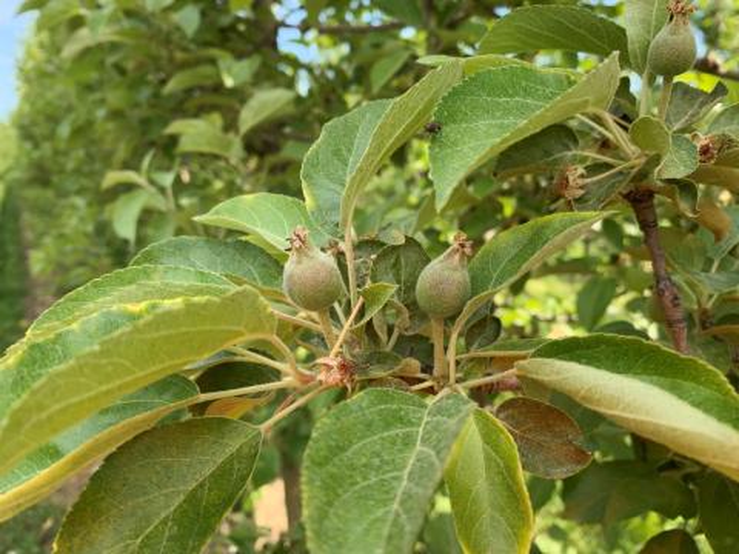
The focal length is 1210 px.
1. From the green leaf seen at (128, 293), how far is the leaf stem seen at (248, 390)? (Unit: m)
About 0.048 meters.
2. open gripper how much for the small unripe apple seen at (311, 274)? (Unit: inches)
0.6 inches
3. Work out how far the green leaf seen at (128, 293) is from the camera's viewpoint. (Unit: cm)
Its depth is about 32.3 centimeters.
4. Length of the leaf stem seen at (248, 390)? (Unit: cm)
Roughly 2.9 centimeters at its longest.
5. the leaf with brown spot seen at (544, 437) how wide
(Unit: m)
0.019 meters or so.
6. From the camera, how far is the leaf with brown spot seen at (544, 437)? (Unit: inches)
It's about 13.9 inches away.
